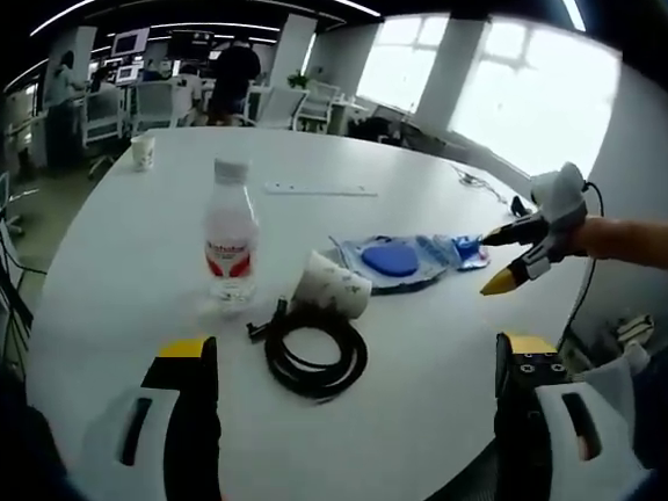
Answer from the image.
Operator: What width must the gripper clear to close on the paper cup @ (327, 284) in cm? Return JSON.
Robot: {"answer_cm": 4.7}
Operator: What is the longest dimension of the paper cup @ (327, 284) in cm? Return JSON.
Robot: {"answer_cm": 8.1}
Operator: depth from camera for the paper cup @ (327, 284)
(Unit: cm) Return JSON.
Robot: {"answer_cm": 26.3}
